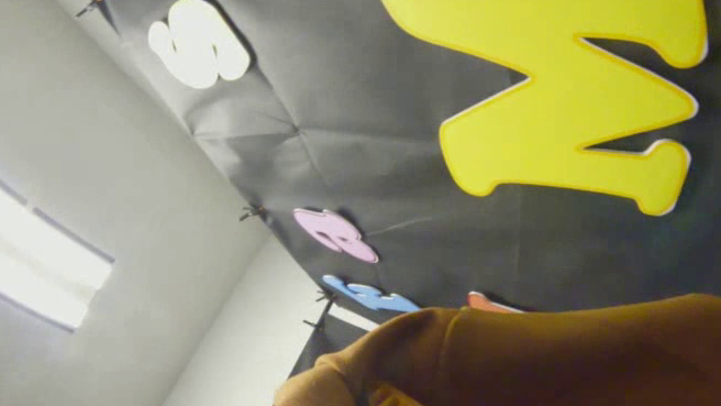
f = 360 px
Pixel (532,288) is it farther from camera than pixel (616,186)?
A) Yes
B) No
A)

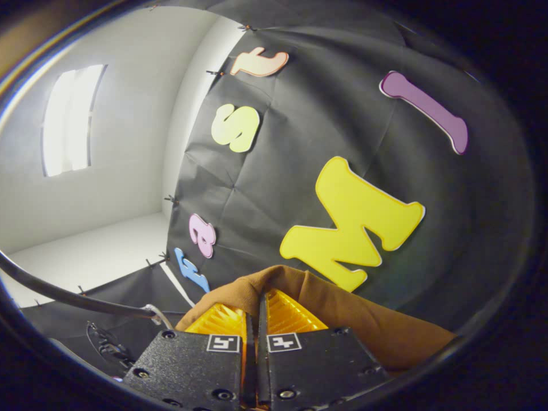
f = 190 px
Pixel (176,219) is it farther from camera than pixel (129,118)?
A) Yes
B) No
B)

